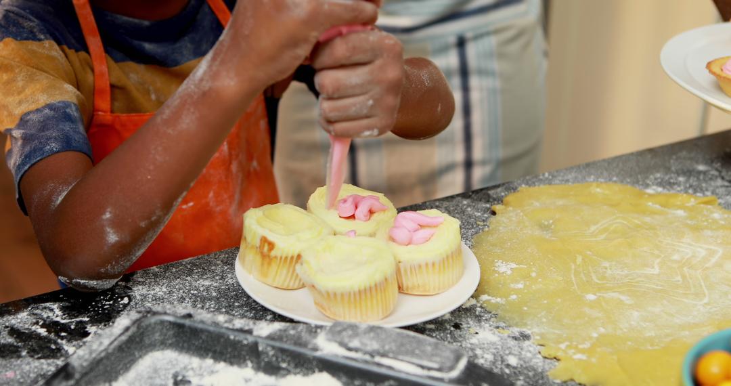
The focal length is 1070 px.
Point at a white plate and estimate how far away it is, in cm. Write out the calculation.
Location: (396, 318)
Edge pixels: (244, 290), (474, 292)
Span in the image = sqrt((474 - 244)**2 + (292 - 290)**2) = 230 px
Actual span ~ 18.2 cm
Distance = focal length * actual span / span in the image = 1070 * 18.2 / 230 = 84.7 cm
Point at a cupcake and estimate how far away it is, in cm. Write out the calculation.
Location: (350, 277)
Edge pixels: (302, 255), (396, 297)
Span in the image = sqrt((396 - 302)**2 + (297 - 255)**2) = 103 px
Actual span ~ 7.9 cm
Distance = focal length * actual span / span in the image = 1070 * 7.9 / 103 = 82.1 cm
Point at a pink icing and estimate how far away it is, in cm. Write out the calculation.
Location: (359, 207)
Edge pixels: (338, 208), (386, 206)
Span in the image = sqrt((386 - 338)**2 + (208 - 206)**2) = 48 px
Actual span ~ 4.1 cm
Distance = focal length * actual span / span in the image = 1070 * 4.1 / 48 = 91.4 cm
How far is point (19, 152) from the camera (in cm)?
90.8
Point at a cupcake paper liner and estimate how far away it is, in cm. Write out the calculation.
Location: (358, 301)
Edge pixels: (315, 305), (396, 296)
Span in the image = sqrt((396 - 315)**2 + (305 - 296)**2) = 81 px
Actual span ~ 6.3 cm
Distance = focal length * actual span / span in the image = 1070 * 6.3 / 81 = 83.2 cm
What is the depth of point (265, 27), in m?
0.781
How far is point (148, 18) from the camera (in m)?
1.056
